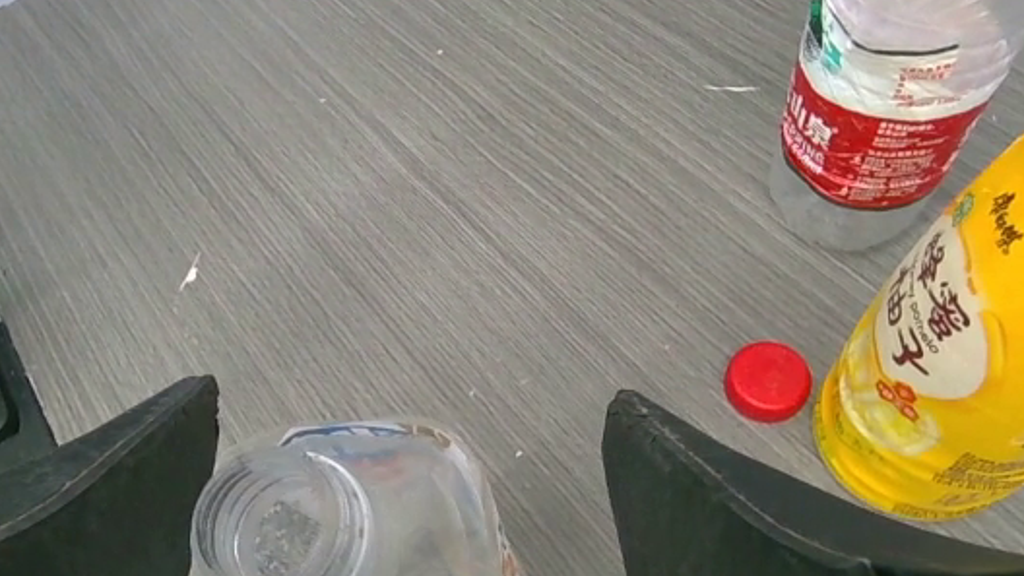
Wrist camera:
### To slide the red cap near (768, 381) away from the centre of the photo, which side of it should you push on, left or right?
Left.

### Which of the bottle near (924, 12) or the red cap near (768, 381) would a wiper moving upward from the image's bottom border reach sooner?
The red cap.

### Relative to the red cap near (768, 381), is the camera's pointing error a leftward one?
Yes.

